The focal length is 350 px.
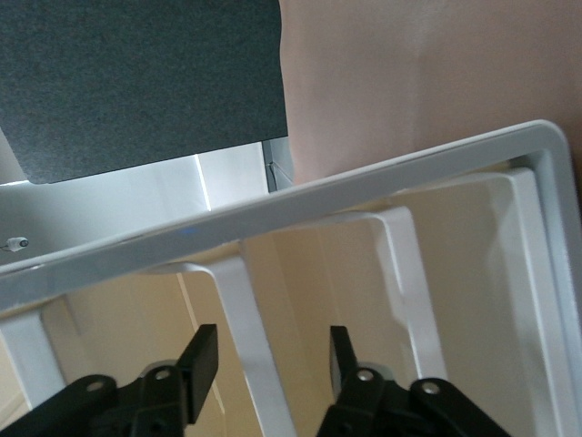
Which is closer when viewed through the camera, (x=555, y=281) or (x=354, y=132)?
(x=555, y=281)

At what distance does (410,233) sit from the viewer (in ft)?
0.442

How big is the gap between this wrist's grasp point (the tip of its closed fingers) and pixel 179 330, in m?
0.124

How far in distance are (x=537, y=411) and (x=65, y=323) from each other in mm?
226

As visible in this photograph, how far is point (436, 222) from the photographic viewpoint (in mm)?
206

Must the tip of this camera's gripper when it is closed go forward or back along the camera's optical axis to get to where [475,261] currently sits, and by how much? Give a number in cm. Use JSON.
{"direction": "forward", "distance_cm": 2.9}

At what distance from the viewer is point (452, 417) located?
0.309 feet

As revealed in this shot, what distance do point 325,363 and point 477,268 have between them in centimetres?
20.2

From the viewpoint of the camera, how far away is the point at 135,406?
0.345 ft

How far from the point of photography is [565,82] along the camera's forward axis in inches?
6.13

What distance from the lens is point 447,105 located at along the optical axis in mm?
227

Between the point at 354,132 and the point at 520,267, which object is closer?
the point at 520,267

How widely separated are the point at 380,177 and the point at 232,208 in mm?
55

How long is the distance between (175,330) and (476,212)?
20.9 centimetres

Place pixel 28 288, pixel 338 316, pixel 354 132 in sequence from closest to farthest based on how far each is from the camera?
pixel 28 288 < pixel 338 316 < pixel 354 132

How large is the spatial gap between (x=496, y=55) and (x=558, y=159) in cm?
7.0

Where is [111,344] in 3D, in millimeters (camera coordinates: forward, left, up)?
(158, 82, -55)

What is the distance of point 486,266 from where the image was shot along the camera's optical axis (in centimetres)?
18.7

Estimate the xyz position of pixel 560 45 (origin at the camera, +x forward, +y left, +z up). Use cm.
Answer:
(15.4, -11.8, 7.8)

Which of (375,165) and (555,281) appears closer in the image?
(375,165)

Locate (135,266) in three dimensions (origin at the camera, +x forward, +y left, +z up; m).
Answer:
(0.112, 0.051, -0.014)

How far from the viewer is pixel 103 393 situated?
0.344 ft

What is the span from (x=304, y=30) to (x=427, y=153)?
355 mm

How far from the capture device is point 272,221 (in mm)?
121

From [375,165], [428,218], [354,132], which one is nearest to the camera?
[375,165]

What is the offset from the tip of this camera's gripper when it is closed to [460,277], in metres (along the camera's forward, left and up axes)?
(0.044, -0.109, 0.030)

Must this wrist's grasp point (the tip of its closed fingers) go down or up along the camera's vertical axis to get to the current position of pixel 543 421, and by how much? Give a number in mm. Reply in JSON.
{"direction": "down", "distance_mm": 41}
